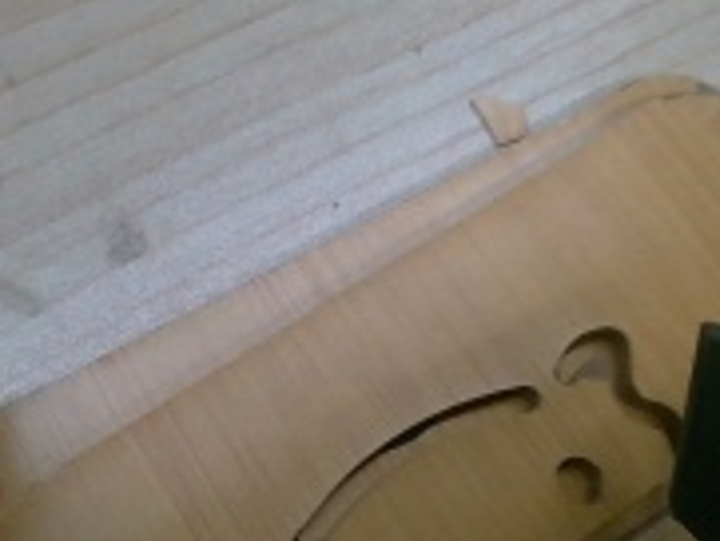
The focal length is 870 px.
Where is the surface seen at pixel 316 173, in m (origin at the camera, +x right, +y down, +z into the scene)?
(-0.007, -0.014, 0.126)

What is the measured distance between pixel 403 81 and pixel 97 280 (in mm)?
55

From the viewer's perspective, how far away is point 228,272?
0.119m

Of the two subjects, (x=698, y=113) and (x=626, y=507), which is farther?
(x=698, y=113)

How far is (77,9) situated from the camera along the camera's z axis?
5.03 inches

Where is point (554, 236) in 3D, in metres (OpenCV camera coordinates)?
(0.025, -0.004, 0.121)

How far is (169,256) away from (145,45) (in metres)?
0.034

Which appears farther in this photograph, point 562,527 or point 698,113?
point 698,113

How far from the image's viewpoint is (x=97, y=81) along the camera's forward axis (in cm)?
12.5

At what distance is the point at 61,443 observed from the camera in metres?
0.102

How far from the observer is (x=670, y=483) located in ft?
0.369

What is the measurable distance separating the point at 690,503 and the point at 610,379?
0.062ft

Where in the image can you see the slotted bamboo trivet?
(495, 499)

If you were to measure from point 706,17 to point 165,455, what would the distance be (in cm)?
10.9

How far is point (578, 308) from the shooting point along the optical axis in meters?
0.118

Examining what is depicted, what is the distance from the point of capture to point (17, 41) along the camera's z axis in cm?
12.4

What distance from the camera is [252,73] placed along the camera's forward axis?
0.425ft
